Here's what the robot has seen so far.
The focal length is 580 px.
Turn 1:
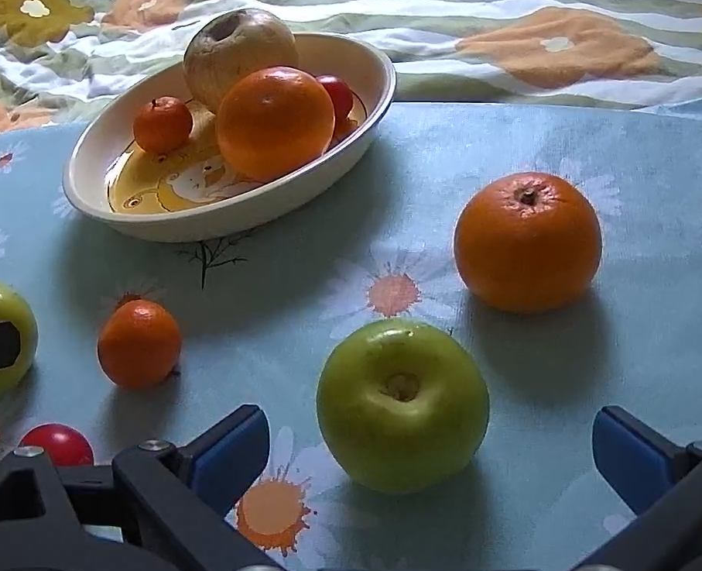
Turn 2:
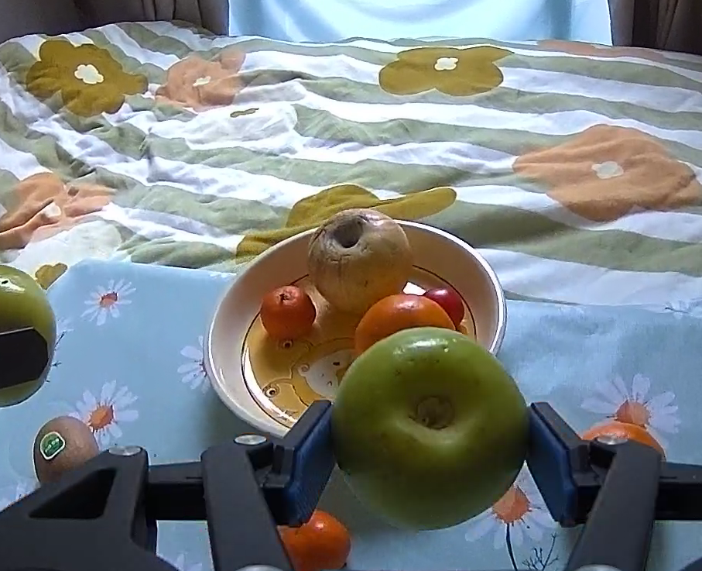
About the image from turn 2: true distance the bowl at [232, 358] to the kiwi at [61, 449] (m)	0.13
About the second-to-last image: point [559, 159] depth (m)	0.28
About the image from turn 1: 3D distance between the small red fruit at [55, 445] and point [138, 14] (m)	1.24
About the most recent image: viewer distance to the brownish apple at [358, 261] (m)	0.37
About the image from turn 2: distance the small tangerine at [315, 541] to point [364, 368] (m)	0.18
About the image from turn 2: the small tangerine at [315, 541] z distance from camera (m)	0.27
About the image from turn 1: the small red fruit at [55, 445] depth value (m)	0.19
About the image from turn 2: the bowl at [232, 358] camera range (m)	0.38
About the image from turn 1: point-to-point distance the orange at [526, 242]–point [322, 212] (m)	0.12
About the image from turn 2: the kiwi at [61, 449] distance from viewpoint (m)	0.32
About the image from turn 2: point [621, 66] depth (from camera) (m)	1.04
